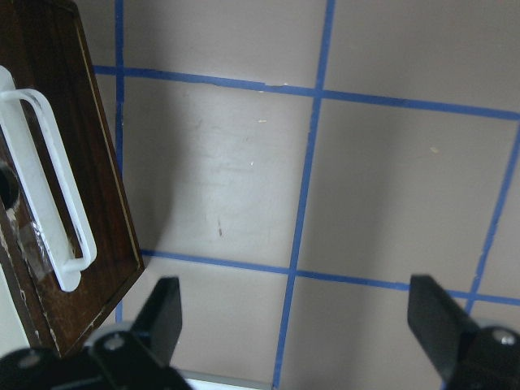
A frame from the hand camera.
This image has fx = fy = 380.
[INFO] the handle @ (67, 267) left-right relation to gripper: left
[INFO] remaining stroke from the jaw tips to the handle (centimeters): 17.1
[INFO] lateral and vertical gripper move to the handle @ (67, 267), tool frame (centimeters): left by 19.6 and down by 6.6
